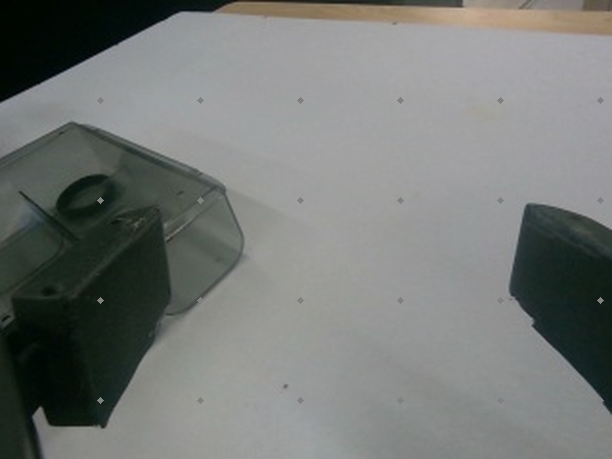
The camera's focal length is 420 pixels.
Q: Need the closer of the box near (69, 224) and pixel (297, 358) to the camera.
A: pixel (297, 358)
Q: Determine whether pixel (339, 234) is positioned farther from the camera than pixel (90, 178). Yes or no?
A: no
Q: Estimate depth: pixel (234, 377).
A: roughly 185mm
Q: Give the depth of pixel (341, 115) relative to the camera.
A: roughly 328mm
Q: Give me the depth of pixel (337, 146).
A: roughly 299mm
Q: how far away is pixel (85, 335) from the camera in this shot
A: roughly 65mm
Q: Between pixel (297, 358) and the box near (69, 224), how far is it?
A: roughly 200mm
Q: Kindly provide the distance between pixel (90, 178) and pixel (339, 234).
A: roughly 205mm
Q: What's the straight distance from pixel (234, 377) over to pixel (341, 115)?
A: roughly 220mm
